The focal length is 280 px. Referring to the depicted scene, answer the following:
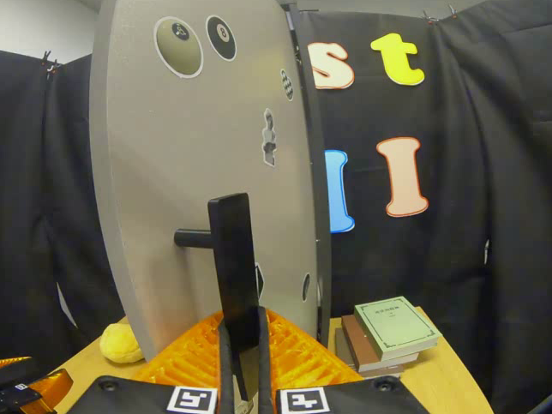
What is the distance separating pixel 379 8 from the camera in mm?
708

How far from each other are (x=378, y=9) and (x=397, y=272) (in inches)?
40.44

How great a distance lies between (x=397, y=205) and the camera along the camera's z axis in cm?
63.7

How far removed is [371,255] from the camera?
668 mm

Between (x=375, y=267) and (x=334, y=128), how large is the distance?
0.411 m

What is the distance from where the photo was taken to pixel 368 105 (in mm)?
619

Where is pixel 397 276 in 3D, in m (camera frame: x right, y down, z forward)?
(0.333, 0.213, 0.674)

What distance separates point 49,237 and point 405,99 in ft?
3.869

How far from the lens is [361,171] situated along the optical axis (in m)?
0.637

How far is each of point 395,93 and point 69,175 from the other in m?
0.990

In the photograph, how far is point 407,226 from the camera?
661 mm

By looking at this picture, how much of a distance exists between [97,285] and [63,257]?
0.159m

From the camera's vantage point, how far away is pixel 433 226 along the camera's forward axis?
2.121ft

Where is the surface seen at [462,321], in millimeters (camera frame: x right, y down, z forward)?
(546, 372, 585)

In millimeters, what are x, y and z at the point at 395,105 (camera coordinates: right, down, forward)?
(317, -293, 618)

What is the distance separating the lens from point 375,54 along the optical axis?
1.973 ft

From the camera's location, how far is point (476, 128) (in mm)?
568
